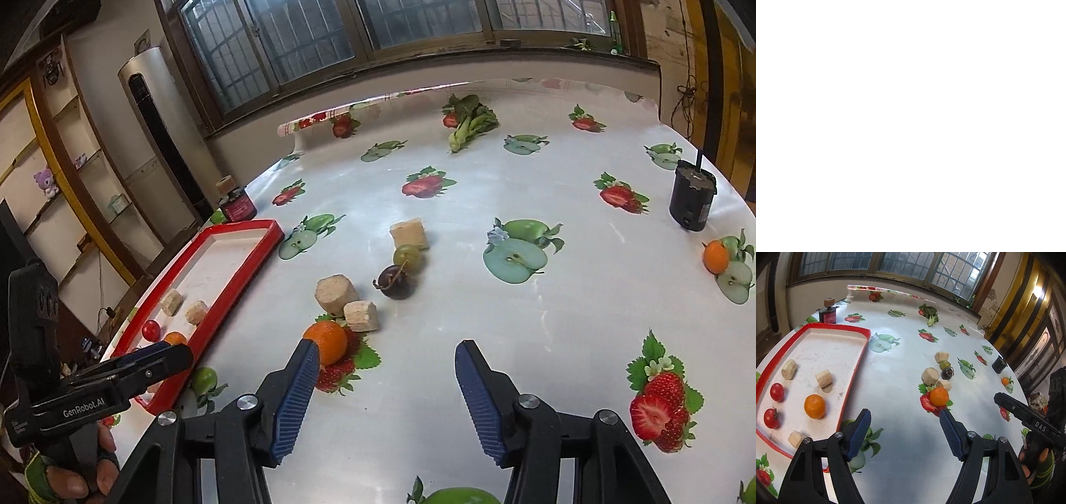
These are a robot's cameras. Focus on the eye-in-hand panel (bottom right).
Is the green grape at pixel 945,364 nearer the camera than pixel 949,448, or is it the reverse? pixel 949,448
How far back from the lens is the dark plum at pixel 947,373 (cm)? about 25.5 centimeters
Which of pixel 846,350 and pixel 957,333 is the camera farther from? pixel 957,333
